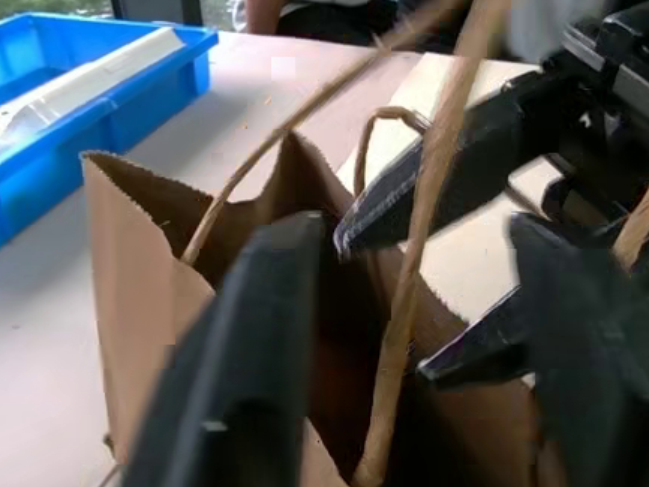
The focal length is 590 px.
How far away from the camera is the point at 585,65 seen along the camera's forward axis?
0.449ft

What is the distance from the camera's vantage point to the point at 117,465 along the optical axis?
0.257 metres

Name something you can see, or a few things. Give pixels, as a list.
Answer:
- cord handle [435,179]

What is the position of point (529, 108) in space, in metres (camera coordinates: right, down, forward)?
(0.056, -0.037, 0.156)

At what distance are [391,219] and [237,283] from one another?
61mm

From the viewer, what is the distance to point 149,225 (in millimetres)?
150

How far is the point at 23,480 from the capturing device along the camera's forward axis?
0.838 ft

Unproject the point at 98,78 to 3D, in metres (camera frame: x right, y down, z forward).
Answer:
(-0.170, -0.125, 0.450)

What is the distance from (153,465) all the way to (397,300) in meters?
0.066

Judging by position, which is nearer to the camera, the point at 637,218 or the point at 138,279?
the point at 637,218

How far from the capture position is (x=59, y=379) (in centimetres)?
29.9

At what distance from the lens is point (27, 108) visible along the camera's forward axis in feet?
1.326

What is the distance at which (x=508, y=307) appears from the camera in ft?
0.383

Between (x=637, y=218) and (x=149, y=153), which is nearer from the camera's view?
(x=637, y=218)

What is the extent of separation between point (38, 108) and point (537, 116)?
14.25 inches

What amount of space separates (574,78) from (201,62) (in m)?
0.470

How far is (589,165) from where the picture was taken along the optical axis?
6.09 inches

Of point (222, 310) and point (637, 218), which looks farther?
point (637, 218)
